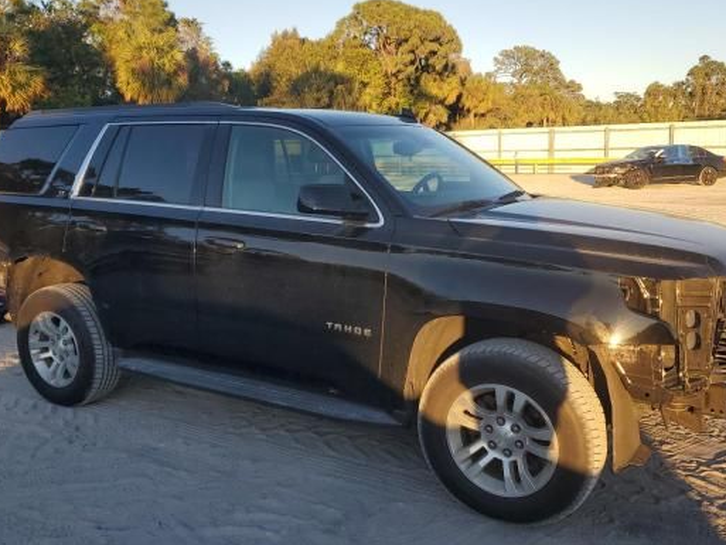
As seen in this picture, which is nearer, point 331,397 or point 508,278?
point 508,278

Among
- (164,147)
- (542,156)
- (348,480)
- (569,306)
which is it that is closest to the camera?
(569,306)

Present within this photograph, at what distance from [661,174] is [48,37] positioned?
34.4 metres

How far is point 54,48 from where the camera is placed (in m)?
41.9

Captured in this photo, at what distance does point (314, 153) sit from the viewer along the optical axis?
4146mm

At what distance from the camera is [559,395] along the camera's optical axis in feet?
10.8

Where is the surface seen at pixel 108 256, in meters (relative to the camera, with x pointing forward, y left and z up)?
(4.79, 1.66, 0.10)

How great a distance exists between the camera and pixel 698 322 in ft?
11.0

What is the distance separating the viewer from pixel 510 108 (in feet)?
183

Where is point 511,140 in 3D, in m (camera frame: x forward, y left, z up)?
(39.48, -8.02, 7.10)

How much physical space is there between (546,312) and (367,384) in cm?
108

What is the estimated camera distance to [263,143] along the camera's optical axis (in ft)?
14.3

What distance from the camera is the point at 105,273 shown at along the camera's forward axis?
4820mm

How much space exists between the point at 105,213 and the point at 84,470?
1653 mm

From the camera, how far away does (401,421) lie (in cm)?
380

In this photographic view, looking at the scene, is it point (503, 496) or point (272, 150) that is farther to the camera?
point (272, 150)

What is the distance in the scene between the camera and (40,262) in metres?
5.31

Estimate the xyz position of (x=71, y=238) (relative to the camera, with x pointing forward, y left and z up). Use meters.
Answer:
(4.98, 1.97, 0.23)

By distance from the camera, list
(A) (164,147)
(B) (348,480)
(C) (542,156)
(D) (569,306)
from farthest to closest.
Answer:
1. (C) (542,156)
2. (A) (164,147)
3. (B) (348,480)
4. (D) (569,306)

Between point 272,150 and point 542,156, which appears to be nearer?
point 272,150

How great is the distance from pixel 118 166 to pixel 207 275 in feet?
3.86

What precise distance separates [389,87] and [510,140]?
14.4m

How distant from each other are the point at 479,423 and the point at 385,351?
0.59m
